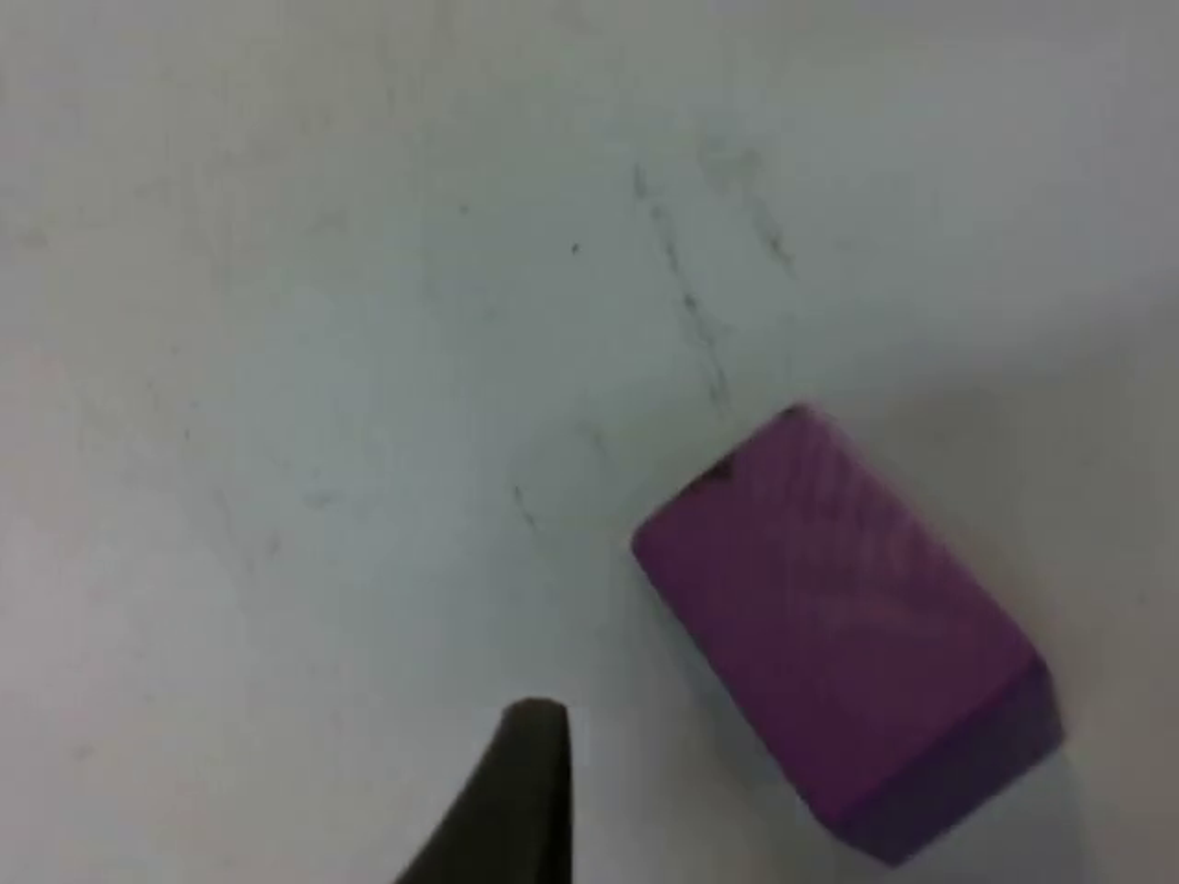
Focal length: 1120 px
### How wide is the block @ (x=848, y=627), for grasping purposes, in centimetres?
Approximately 3.0 centimetres

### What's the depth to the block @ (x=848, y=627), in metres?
Approximately 0.127 metres

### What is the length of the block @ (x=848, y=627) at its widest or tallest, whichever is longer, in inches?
Approximately 2.2 inches

